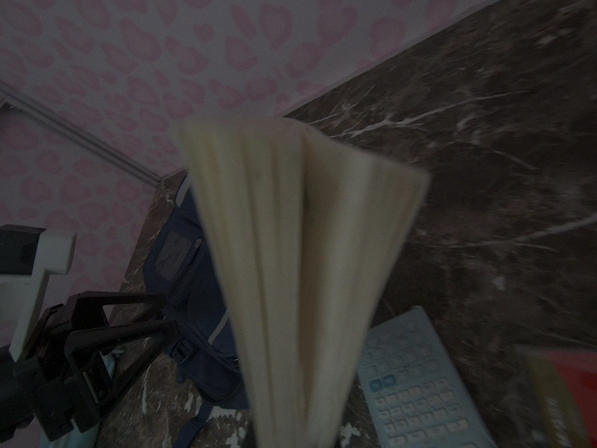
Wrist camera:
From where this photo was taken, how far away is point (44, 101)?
24.2 inches.
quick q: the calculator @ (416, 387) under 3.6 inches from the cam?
No.
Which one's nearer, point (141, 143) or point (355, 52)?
Point (355, 52).
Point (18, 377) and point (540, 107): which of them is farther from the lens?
Point (540, 107).
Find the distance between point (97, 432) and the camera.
18.5 inches.
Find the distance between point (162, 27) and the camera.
17.4 inches.
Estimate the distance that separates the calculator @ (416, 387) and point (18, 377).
11.7 inches.
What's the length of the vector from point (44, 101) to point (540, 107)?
38.4 inches.
